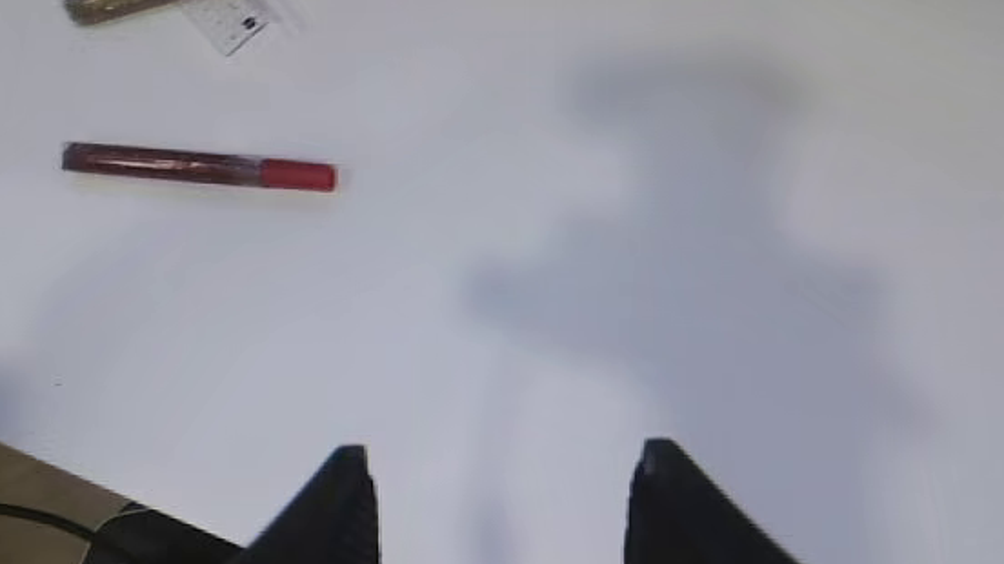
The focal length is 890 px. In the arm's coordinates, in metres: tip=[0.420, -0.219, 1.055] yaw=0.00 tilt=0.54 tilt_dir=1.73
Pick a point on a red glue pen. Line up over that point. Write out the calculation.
Red glue pen: at (197, 168)
Spot straight below the gripper: (543, 405)
Error right in the picture: about -0.159 m
Error up in the picture: about 0.110 m
Picture right, in the arm's axes = (cos(yaw), sin(yaw)) = (cos(0.00), sin(0.00)) = (1.000, 0.000)
Picture up, in the arm's axes = (-sin(yaw), cos(yaw)) = (0.000, 1.000)
Move = error right * picture right + error up * picture up = -0.159 * (1.000, 0.000) + 0.110 * (0.000, 1.000) = (-0.159, 0.110) m
New position = tip + move = (0.420, -0.219) + (-0.159, 0.110) = (0.261, -0.109) m
Length of the move = sqrt((-0.159)^2 + 0.110^2) = 0.193 m
Already lined up (within 0.02 m)? 0.193 >= 0.02, so no
